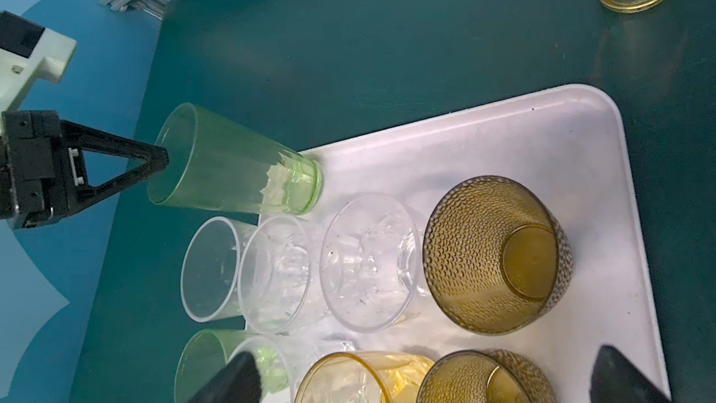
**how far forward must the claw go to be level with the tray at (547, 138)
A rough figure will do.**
~9 inches

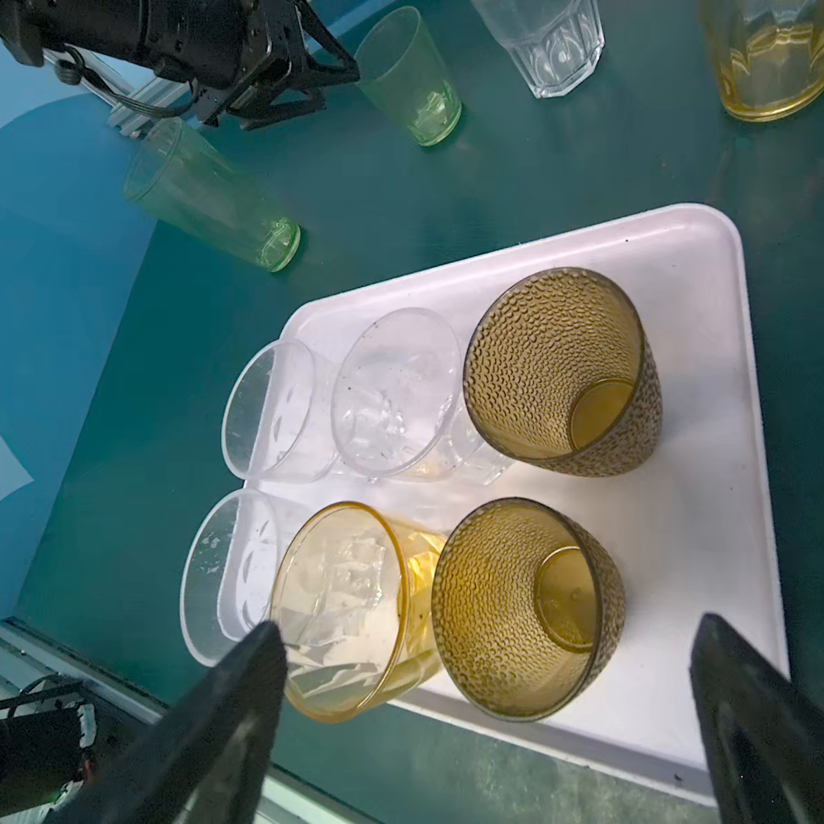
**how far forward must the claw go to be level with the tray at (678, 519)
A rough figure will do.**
~5 inches

